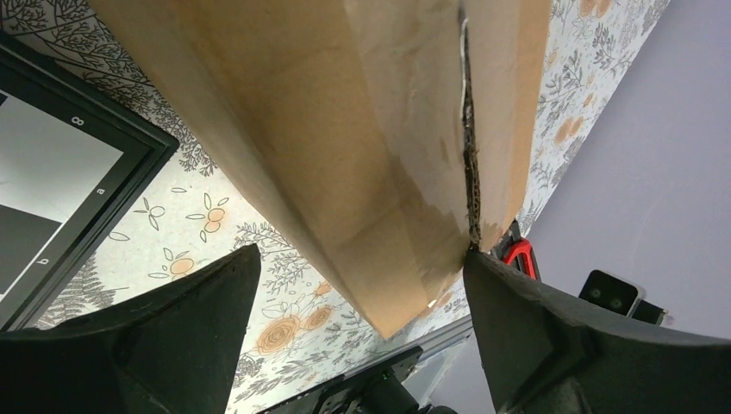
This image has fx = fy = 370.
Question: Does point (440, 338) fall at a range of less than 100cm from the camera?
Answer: yes

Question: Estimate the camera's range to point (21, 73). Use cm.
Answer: Point (21, 73) sits about 11.3cm away.

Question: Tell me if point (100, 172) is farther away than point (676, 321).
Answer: no

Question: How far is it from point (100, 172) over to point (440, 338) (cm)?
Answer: 58.6cm or so.

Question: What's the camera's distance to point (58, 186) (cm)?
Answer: The camera is 13.5cm from point (58, 186).

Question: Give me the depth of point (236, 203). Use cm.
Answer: The depth is 21.7cm.

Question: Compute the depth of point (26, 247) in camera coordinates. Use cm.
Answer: Maybe 13.9cm.

